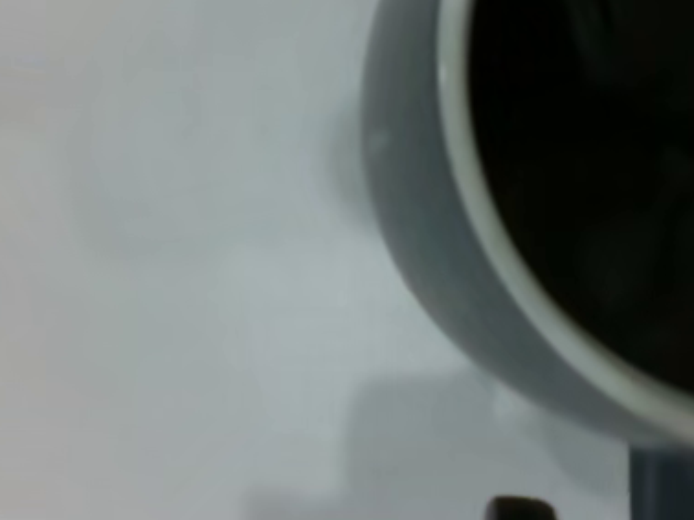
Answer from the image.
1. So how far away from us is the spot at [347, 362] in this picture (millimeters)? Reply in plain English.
Approximately 224 millimetres.
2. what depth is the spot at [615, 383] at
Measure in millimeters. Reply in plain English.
Roughly 131 millimetres from the viewpoint.
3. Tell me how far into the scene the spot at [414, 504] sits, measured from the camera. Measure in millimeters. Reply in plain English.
Around 227 millimetres.
